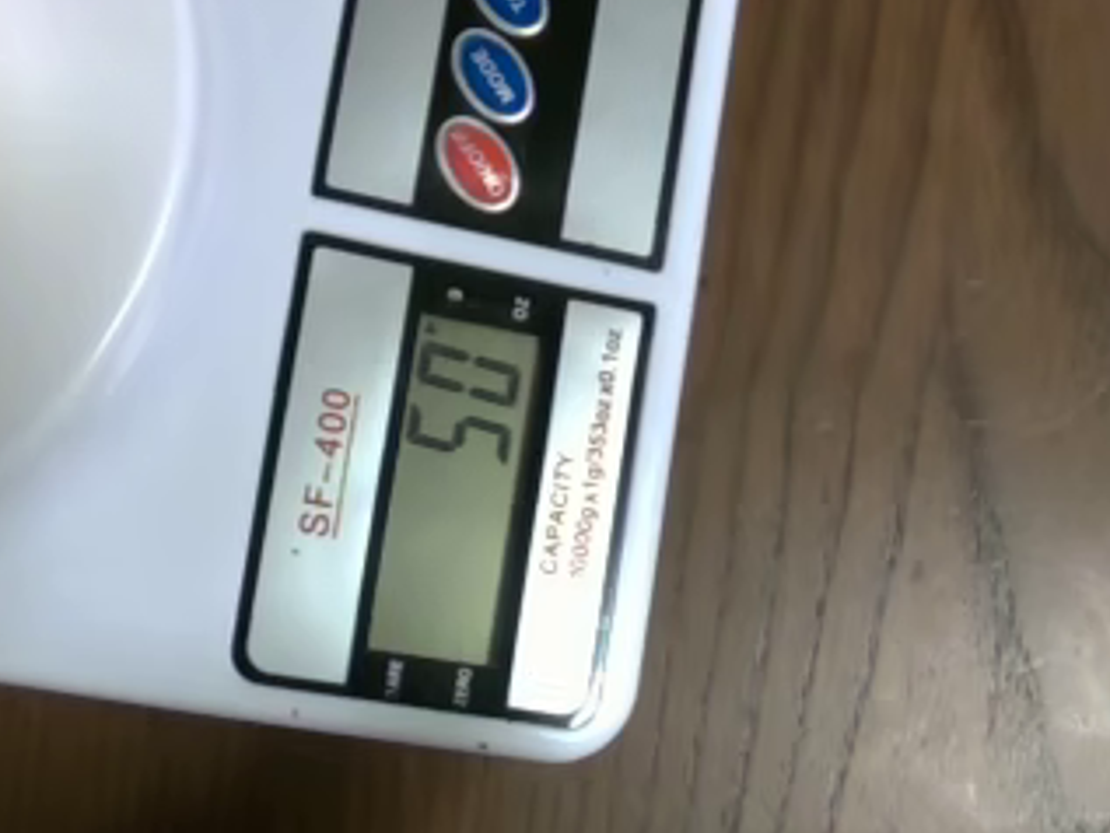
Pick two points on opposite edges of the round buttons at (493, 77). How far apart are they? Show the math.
True size ≈ 1.6 cm
Opposite edges: (456, 40), (531, 114)
Apparent size = √((531 - 456)² + (114 - 40)²) = 105 px
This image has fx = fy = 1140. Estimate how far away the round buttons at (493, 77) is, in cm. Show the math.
Depth = focal length · true size / apparent size = 1140 · 1.6 / 105 = 17.4 cm
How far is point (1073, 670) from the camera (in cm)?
20.2
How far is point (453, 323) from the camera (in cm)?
17.6
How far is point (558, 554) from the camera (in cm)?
17.7
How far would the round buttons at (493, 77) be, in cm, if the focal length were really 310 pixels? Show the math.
Depth = focal length · true size / apparent size = 310 · 1.6 / 105 = 4.7 cm
